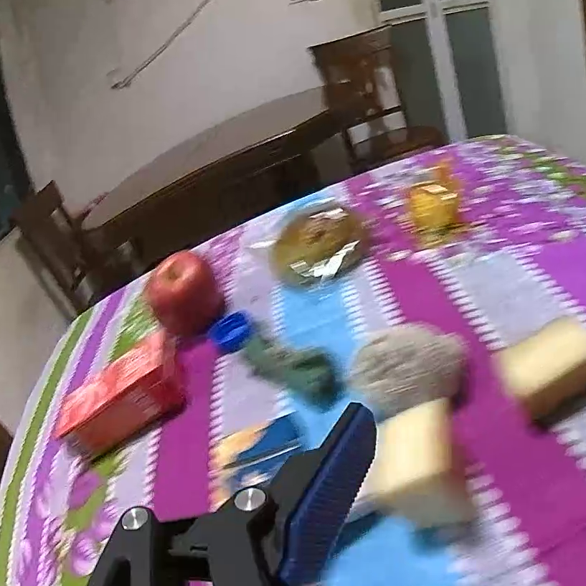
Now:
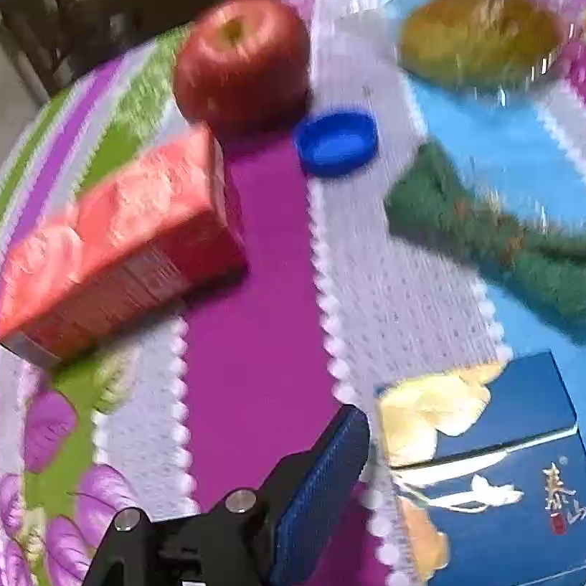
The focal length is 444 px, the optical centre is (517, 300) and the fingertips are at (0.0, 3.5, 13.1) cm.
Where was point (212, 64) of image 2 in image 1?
[162, 294]
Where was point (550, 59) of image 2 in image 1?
[345, 251]
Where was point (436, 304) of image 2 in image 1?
[261, 402]
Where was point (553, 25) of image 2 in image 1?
[357, 224]
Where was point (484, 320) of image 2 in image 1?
[279, 406]
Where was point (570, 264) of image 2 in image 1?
[304, 368]
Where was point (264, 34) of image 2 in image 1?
[186, 275]
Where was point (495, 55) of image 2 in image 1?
[315, 258]
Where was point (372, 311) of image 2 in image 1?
[234, 410]
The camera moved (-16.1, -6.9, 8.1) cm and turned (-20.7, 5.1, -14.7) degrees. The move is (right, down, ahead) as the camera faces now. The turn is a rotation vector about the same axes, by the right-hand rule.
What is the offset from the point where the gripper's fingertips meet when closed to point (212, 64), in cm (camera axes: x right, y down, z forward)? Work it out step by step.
In image 1: (162, 294)
Lens distortion: too large to triangulate
Depth by eye ~ 15.1 cm
Right of the camera ~ -14.5 cm
Down from the camera ~ -11.3 cm
From the fingertips = (right, down, depth) - fingertips = (-14.5, -11.3, 15.1) - (0.0, 3.5, 13.1) = (-14.5, -14.8, 2.0) cm
If I closed now, would that point be between the fingertips? no
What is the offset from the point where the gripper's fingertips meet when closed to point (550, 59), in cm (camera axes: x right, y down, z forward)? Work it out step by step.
In image 1: (345, 251)
Lens distortion: significant, but it mostly cancels in the depth
Corrected for the turn = (345, 251) rotated by (20.7, -5.1, 14.7) degrees = (315, 11)
Parallax in x = 315 - 550 = -235 px
Pixels from centre = 315 - 517 = -202 px
Depth = (focal length * move right - pixels from centre * move ahead) / parallax = (444 * (-16.1) - (-202) * 8.1) / (-235) = (-7148.4 - (-1636.2)) / (-235) = -5512.2 / (-235) = 23.5 cm
Right of the camera ~ 2.0 cm
Down from the camera ~ -14.3 cm
From the fingertips = (right, down, depth) - fingertips = (2.0, -14.3, 23.5) - (0.0, 3.5, 13.1) = (2.0, -17.8, 10.4) cm
If I closed now, would that point be between the fingertips? no
